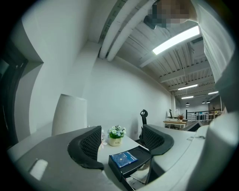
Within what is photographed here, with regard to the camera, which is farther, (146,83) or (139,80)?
(146,83)

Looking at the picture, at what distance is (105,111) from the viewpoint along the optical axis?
3.962 feet

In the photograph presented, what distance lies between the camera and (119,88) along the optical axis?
146.1cm

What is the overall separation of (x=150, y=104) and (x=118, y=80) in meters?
1.57

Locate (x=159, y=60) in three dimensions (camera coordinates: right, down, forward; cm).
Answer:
(146.2, -131.9, 164.4)

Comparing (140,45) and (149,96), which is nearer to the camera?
(140,45)

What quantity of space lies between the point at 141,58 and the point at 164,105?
108.80 inches

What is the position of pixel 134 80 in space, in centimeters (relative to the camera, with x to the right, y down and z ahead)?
(46.2, -50.4, 175.9)

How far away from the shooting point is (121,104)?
1.42 meters

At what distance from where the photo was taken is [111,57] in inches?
50.74

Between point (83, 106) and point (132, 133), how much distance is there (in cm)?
172.7

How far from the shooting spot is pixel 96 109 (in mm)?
1122

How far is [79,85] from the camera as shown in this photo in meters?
0.84

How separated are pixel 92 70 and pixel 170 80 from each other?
3.87 metres

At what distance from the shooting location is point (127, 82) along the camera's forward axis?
1.61 metres

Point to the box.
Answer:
(146,155)

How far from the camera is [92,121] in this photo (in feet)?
3.42

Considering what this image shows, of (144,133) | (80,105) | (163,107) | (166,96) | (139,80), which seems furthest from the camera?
(166,96)
